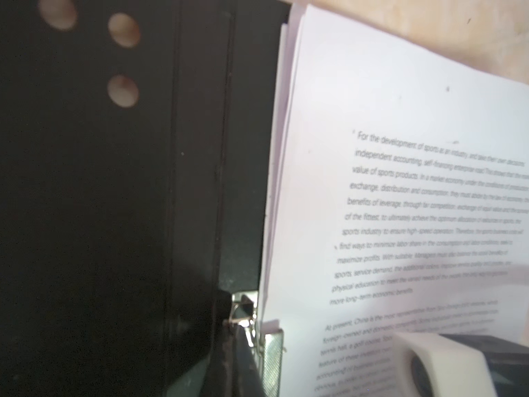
The fingertips will meet the metal spine clip at (273, 353) after a gripper-frame move of 2.0 cm right, 1.8 cm down and 0.6 cm forward.
